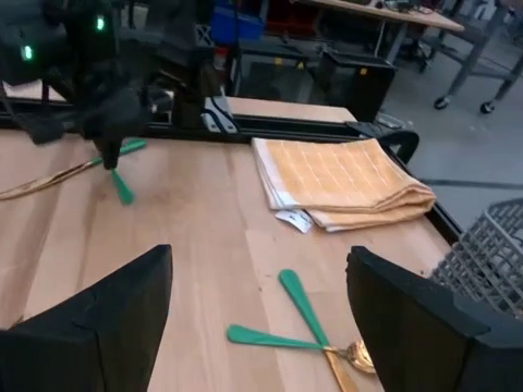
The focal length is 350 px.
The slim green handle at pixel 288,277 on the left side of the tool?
No
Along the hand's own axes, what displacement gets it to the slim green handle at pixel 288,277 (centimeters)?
6.1 cm right; 17.4 cm down; 25.6 cm forward
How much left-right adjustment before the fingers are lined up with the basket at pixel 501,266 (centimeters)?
25.1 cm right
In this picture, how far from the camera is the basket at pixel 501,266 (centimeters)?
Approx. 33.1 cm
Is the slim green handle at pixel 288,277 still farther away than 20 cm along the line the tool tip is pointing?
Yes
